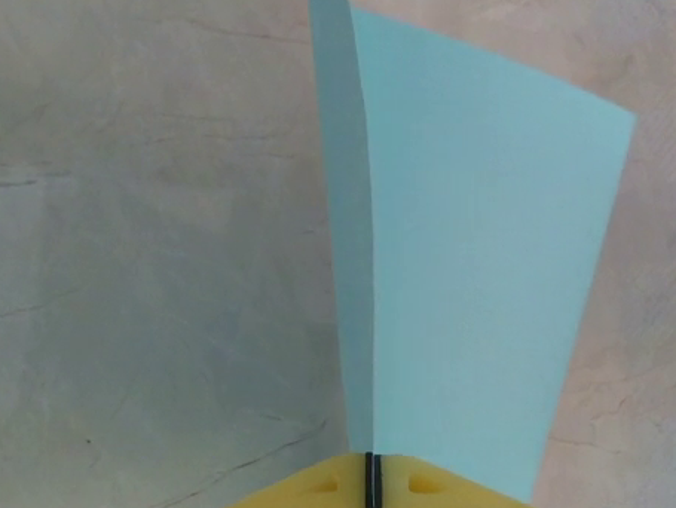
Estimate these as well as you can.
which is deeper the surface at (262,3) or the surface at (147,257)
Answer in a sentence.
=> Out of the surface at (262,3) and the surface at (147,257), the one further from the camera is the surface at (262,3).
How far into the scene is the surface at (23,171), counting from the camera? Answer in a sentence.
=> Looking through the camera, the surface at (23,171) is about 0.130 m away.
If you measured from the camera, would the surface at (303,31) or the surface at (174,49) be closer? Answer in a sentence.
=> Comparing how far the surface at (303,31) and the surface at (174,49) are from the camera, the nearer is the surface at (174,49).
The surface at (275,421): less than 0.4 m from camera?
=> yes
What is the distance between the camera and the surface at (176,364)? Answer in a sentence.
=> The surface at (176,364) lies at roughly 0.147 m from the camera.
